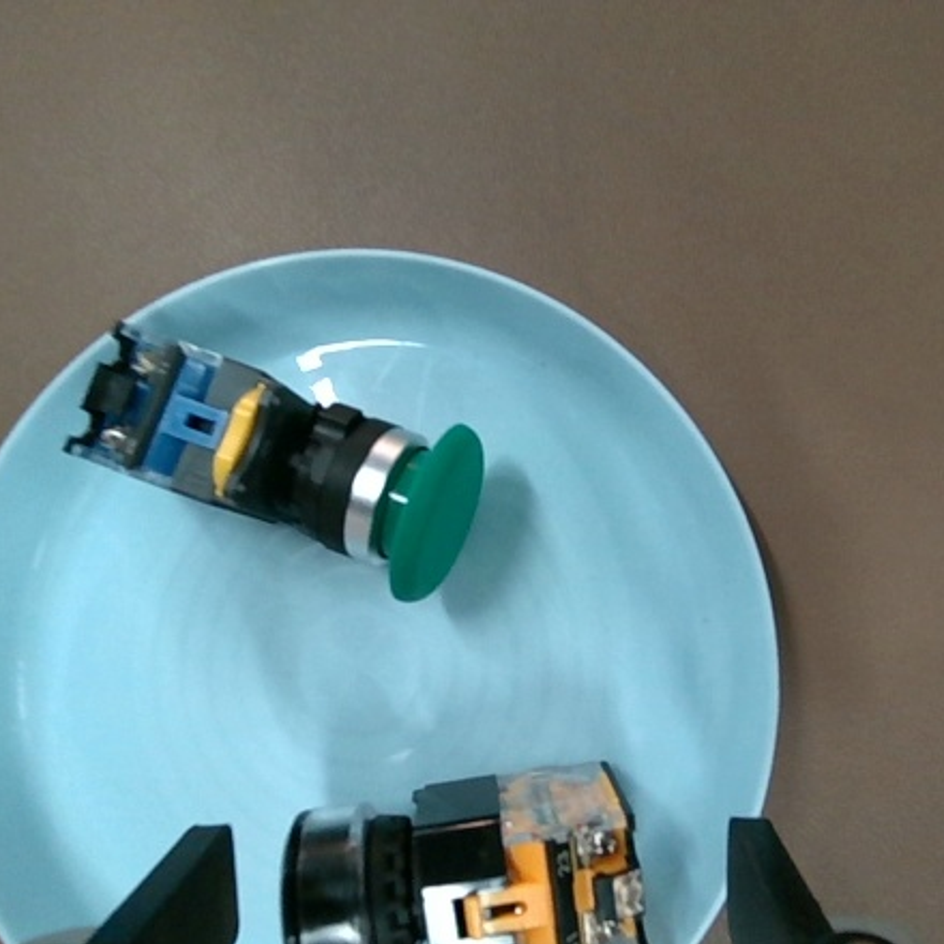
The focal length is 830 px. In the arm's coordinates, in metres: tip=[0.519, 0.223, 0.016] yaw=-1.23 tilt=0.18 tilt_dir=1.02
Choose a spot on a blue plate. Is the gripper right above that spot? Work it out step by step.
Blue plate: pixel (157, 664)
Where the gripper would land: (486, 838)
Gap right in the picture ≈ -0.083 m
Gap up in the picture ≈ 0.033 m
Picture right, in the arm's axes = (cos(yaw), sin(yaw)) = (cos(-1.23), sin(-1.23)) = (0.334, -0.942)
Picture up, in the arm's axes = (-sin(yaw), cos(yaw)) = (0.942, 0.334)
Move = gap right × picture right + gap up × picture up = -0.083 × (0.334, -0.942) + 0.033 × (0.942, 0.334) = (0.003, 0.089) m
Target = tip + move = (0.519, 0.223) + (0.003, 0.089) = (0.522, 0.312) m
Distance to move = √(0.003² + 0.089²) = 0.089 m
Lined up (within 0.02 m)? 0.089 ≥ 0.02, so no
